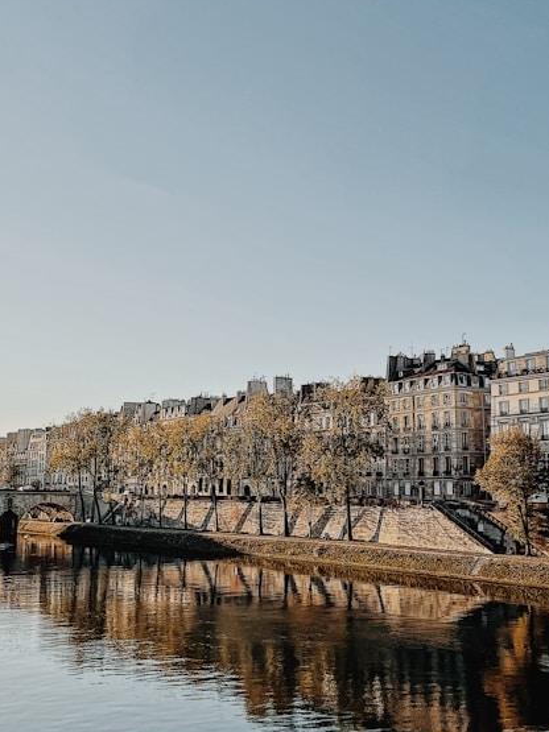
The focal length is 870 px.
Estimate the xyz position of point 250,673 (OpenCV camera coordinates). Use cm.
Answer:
(-109, 1387, 3928)

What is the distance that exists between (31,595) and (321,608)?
2313cm

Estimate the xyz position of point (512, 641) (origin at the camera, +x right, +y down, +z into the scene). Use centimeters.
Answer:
(1284, 1489, 4637)

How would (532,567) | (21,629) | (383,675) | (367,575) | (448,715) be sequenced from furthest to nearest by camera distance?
(367,575) → (532,567) → (21,629) → (383,675) → (448,715)

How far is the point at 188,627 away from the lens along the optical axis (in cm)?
5212

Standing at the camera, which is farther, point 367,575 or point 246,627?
point 367,575

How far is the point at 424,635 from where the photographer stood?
4867 centimetres

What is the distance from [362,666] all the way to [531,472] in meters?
39.7

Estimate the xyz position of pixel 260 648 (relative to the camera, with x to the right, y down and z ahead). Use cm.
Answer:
(-70, 1461, 4504)

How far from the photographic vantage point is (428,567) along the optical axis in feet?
245

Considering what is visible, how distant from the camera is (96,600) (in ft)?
211

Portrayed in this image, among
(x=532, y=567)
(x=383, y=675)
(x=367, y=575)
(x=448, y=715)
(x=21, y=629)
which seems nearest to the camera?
(x=448, y=715)

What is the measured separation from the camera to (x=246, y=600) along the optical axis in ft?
209

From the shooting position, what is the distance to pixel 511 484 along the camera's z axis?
7522 cm

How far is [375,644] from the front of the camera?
150 feet

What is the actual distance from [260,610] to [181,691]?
908 inches

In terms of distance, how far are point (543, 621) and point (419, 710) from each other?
2362 centimetres

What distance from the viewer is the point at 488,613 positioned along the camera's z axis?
5652cm

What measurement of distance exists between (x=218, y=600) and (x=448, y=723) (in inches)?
1372

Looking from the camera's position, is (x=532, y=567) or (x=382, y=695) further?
(x=532, y=567)

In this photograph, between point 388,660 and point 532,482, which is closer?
point 388,660

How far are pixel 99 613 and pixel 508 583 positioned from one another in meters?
30.7

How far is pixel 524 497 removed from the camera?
75.6 meters
